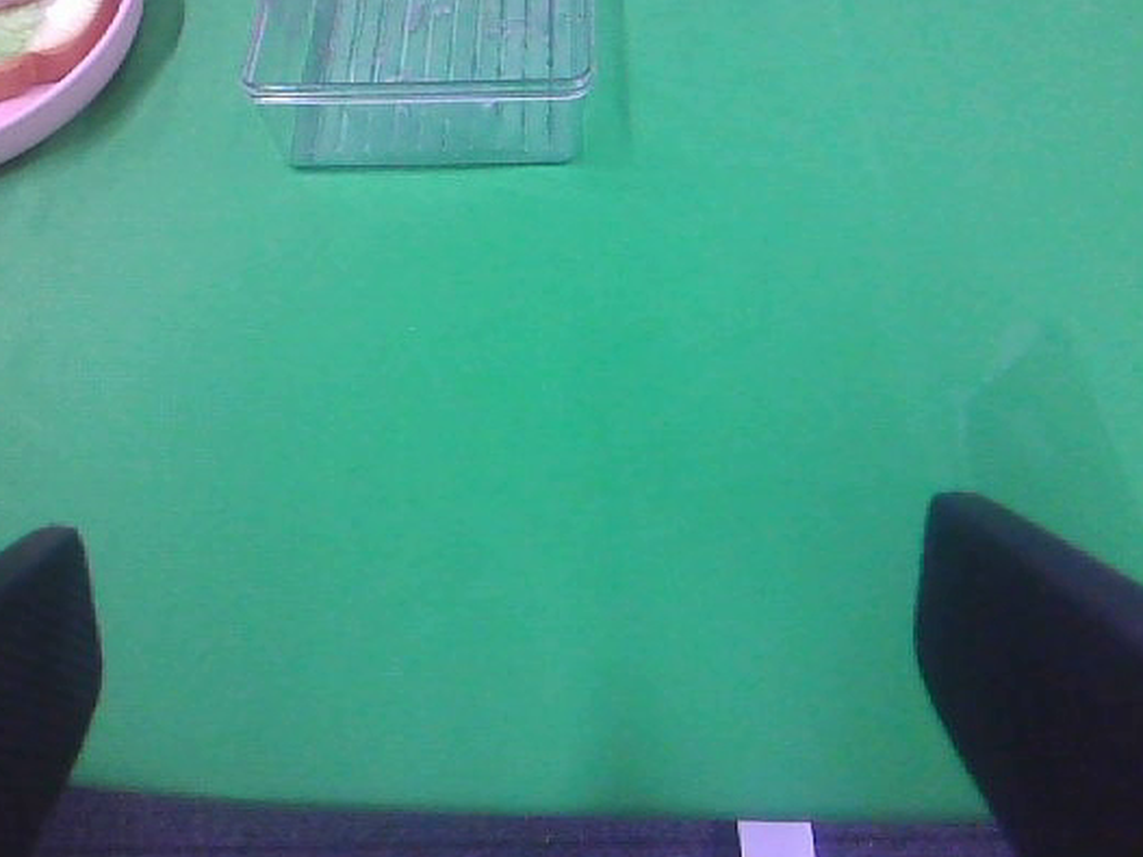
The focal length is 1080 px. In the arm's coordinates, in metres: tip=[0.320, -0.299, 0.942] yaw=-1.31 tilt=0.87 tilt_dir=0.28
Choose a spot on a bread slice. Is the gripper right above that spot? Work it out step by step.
Bread slice: pixel (79, 11)
Spot straight below the gripper: (485, 779)
Offset right in the image ~ -0.175 m
Offset up in the image ~ 0.306 m
Image right, in the arm's axes = (cos(yaw), sin(yaw)) = (cos(-1.31), sin(-1.31)) = (0.258, -0.966)
Image up, in the arm's axes = (-sin(yaw), cos(yaw)) = (0.966, 0.258)
Move = offset right * image right + offset up * image up = -0.175 * (0.258, -0.966) + 0.306 * (0.966, 0.258) = (0.250, 0.248) m
Goal = tip + move = (0.320, -0.299) + (0.250, 0.248) = (0.570, -0.051) m
Distance to move = sqrt(0.250**2 + 0.248**2) = 0.352 m
Lined up (within 0.02 m)? 0.352 >= 0.02, so no
